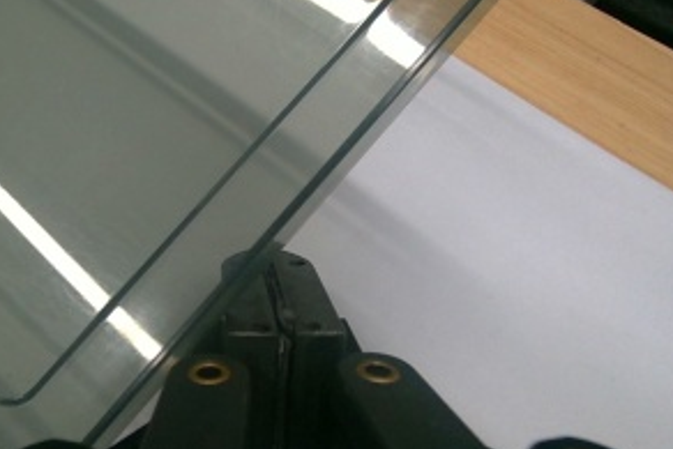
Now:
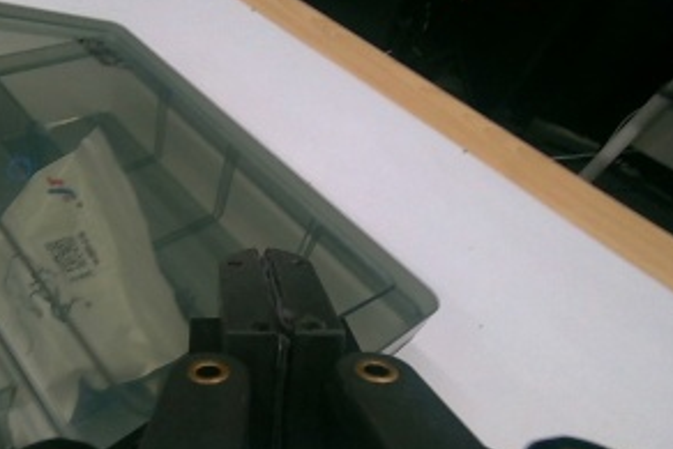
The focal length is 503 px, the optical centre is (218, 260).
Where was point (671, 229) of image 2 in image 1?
out of view
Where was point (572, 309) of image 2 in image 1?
[503, 309]
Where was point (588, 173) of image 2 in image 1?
out of view
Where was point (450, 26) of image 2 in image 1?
out of view
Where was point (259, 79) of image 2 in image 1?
out of view
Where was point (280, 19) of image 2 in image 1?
out of view
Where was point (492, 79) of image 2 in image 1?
out of view
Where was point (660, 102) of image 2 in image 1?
out of view
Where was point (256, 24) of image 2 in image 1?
out of view
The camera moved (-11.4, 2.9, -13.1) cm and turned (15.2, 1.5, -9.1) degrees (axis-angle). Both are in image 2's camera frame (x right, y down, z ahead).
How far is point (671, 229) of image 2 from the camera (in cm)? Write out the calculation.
Match in image 1: out of view, so can't triangulate
Depth by eye ≈ 150.7 cm
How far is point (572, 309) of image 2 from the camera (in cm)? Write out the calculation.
Match in image 1: (503, 309)
Lens distortion: small
Without the rotation = (503, 309) rotated by (-15.2, -1.5, 9.1) degrees = (484, 496)
Disparity in y = 496 - 309 = 187 px
Pixels from centre = 496 - 260 = 236 px
Depth = (focal length * move down - pixels from centre * move ahead) / disparity = (503 * 2.9 - 236 * (-13.1)) / 187 = (1458.7 - (-3091.6)) / 187 = 4550.3 / 187 = 24.3 cm
